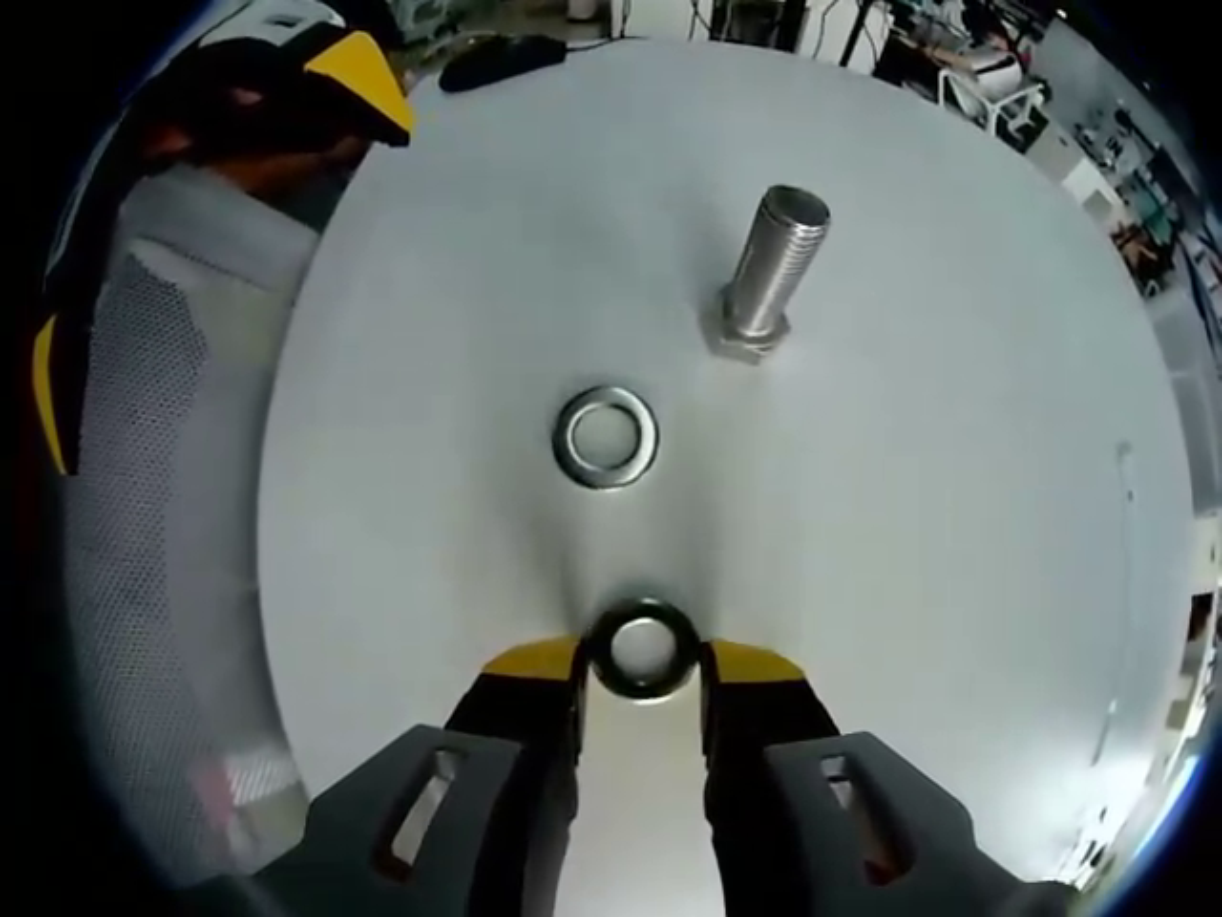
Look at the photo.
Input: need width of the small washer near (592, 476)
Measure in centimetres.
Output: In reality, the small washer near (592, 476) is 3.5 centimetres wide.
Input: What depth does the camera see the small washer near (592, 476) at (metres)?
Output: Measured from the camera, the small washer near (592, 476) is 0.131 metres away.
